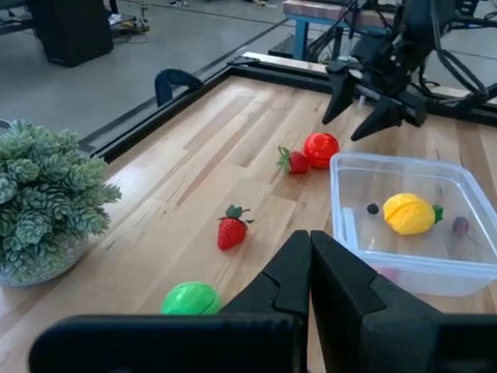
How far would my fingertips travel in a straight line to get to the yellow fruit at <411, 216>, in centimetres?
30.4 centimetres

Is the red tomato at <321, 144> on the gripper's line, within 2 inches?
no

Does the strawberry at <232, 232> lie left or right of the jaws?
left

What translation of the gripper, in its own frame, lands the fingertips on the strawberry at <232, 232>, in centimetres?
left by 6.7 centimetres, down by 11.3 centimetres, forward by 23.0 centimetres

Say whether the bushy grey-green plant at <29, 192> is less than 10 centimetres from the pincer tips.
no

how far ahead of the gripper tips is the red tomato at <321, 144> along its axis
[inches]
15.0 inches

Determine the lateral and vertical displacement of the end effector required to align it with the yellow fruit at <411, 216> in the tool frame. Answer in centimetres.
right by 13.4 centimetres, down by 10.3 centimetres

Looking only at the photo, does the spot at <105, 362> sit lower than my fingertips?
yes

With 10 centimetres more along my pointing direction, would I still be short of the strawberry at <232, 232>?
yes

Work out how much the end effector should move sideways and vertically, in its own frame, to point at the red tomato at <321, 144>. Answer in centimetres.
right by 4.2 centimetres, down by 4.9 centimetres

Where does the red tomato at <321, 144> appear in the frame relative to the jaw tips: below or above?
above

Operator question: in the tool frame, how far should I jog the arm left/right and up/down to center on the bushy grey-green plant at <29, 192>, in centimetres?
left by 20.8 centimetres, down by 3.4 centimetres

